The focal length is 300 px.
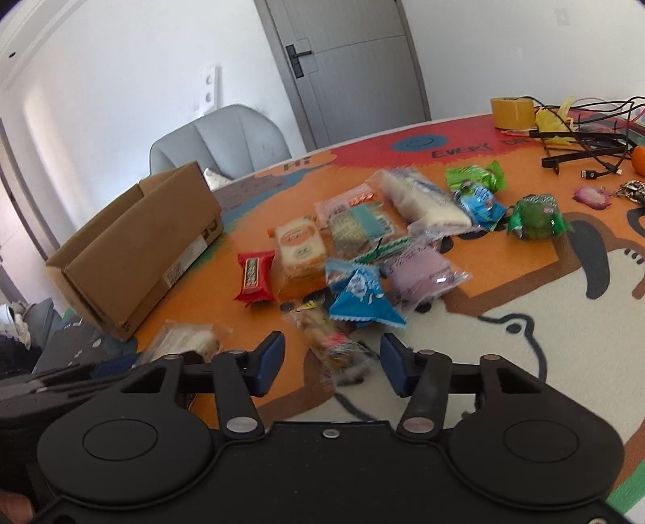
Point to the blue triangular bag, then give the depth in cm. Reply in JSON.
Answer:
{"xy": [361, 298], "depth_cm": 16.8}

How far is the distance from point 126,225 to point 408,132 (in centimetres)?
48.2

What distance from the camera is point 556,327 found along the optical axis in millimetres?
137

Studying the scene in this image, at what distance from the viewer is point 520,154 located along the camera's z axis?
32.3 centimetres

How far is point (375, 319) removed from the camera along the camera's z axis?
0.163m

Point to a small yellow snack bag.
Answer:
[335,347]

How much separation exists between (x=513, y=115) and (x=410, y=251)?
1.289 feet

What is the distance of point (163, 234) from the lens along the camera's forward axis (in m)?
0.278

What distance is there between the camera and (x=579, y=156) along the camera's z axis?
26.5 centimetres

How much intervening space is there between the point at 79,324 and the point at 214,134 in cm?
80.5

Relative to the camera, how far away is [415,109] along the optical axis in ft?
5.830

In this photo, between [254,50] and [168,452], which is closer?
[168,452]

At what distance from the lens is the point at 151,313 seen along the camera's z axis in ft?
0.901

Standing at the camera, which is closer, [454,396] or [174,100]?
[454,396]

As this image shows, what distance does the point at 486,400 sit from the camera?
0.063m

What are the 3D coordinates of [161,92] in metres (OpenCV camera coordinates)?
(-1.145, -1.169, 1.544)

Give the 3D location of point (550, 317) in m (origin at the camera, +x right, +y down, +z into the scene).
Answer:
(0.132, 0.031, 0.145)

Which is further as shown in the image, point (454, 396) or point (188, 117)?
point (188, 117)

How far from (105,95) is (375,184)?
2.348m

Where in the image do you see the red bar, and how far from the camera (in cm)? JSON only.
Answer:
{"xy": [255, 276], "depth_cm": 23.6}
